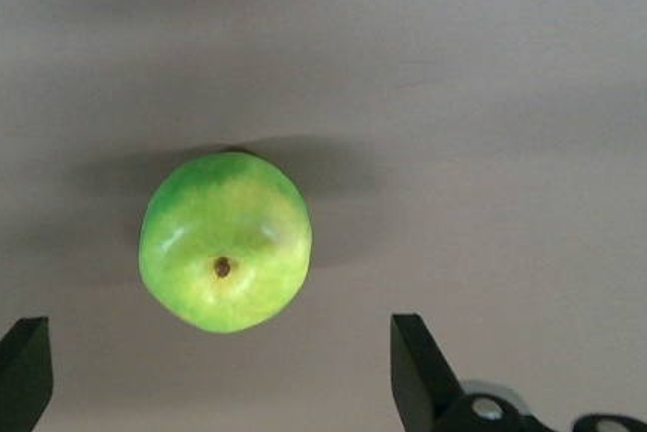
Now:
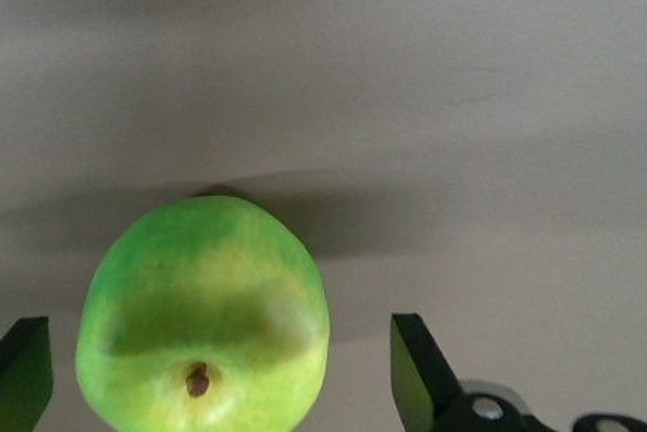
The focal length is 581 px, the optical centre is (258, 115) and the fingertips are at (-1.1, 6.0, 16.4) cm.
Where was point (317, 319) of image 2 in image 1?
[303, 228]
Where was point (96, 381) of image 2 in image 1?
[155, 266]
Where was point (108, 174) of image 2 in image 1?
[135, 139]
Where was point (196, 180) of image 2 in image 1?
[208, 142]
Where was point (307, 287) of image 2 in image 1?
[295, 208]
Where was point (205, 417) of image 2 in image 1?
[227, 292]
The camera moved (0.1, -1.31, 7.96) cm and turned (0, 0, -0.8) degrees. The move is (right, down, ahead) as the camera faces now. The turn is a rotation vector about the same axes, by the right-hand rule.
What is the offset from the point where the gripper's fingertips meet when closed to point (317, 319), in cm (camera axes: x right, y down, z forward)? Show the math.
Match in image 1: (303, 228)
Lens distortion: small
With the camera's turn undone = (303, 228) rotated by (0, 0, 0.8) degrees = (301, 229)
Parallax in y = 229 - 319 = -90 px
Pixels from centre = 229 - 115 = 114 px
Depth = (focal length × move down - pixels from centre × move ahead) / parallax = (581 × (-1.31) - 114 × 7.96) / (-90) = (-761.11 - 907.44) / (-90) = -1668.55 / (-90) = 18.5 cm
Right of the camera = (x - centre x) × depth / focal length = (317 - 258) × 18.5 / 581 = 1.9 cm
Down from the camera = (y - centre y) × depth / focal length = (319 - 115) × 18.5 / 581 = 6.5 cm
From the fingertips = (right, down, depth) - fingertips = (1.9, 6.5, 18.5) - (-1.1, 6.0, 16.4) = (3.0, 0.5, 2.1) cm
Between the fingers? no
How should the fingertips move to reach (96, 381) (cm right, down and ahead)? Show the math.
Match in image 1: (155, 266)
Lens distortion: small
With the camera's turn undone = (155, 266) rotated by (0, 0, 0.8) degrees = (153, 265)
Parallax in y = 265 - 381 = -116 px
Pixels from centre = 265 - 115 = 150 px
Depth = (focal length × move down - pixels from centre × move ahead) / parallax = (581 × (-1.31) - 150 × 7.96) / (-116) = (-761.11 - 1194) / (-116) = -1955.11 / (-116) = 16.9 cm
Right of the camera ≈ -4.8 cm
Down from the camera ≈ 7.8 cm
From the fingertips = (right, down, depth) - fingertips = (-4.8, 7.8, 16.9) - (-1.1, 6.0, 16.4) = (-3.7, 1.8, 0.5) cm
Between the fingers? maybe
